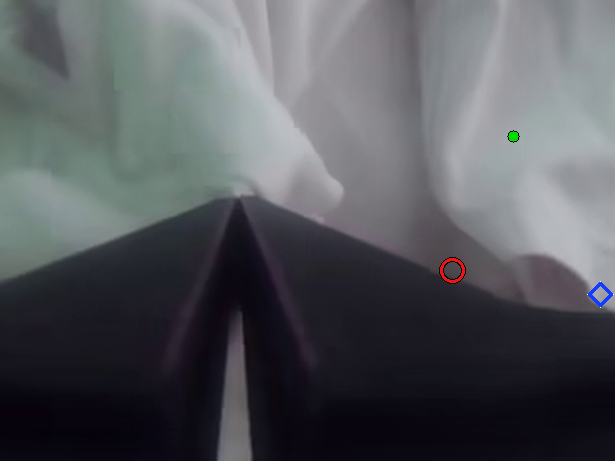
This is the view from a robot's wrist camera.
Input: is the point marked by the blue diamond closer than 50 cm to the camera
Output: Yes.
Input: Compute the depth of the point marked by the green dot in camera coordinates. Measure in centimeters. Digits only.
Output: 23.4
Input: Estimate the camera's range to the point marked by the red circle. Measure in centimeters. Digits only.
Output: 24.9
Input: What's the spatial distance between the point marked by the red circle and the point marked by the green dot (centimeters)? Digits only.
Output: 5.4
